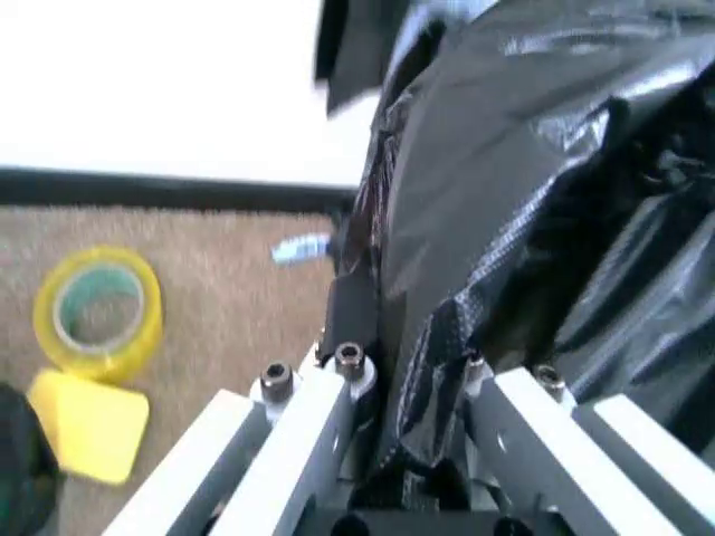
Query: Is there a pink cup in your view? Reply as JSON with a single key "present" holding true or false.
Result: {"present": false}
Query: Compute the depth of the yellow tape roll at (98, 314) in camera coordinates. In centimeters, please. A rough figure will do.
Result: about 42 cm
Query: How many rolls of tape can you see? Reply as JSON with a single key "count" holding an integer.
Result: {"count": 1}
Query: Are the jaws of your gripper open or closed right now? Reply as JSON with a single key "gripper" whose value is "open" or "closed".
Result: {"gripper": "open"}
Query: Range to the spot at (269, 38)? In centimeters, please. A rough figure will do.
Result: about 38 cm
